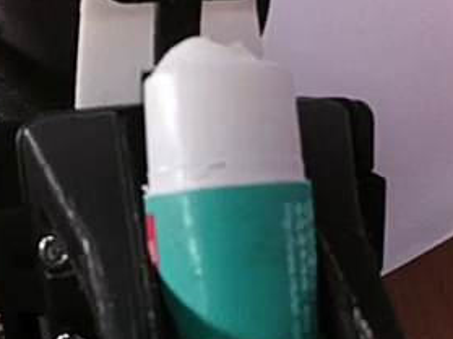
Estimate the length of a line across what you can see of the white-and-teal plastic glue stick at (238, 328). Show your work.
True span: about 1.7 cm
Opposite edges: (180, 332), (316, 323)
Span in pixels = sqrt((316 - 180)^2 + (332 - 323)^2) = 136 px
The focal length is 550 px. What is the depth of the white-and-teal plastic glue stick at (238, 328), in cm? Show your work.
Distance from the camera = focal length * true span / span in pixels = 550 * 1.7 / 136 = 6.9 cm
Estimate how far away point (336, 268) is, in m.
0.074
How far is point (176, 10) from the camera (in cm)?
11.6
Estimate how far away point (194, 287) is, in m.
0.067
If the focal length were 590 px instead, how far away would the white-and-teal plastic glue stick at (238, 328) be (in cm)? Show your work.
Distance from the camera = focal length * true span / span in pixels = 590 * 1.7 / 136 = 7.4 cm
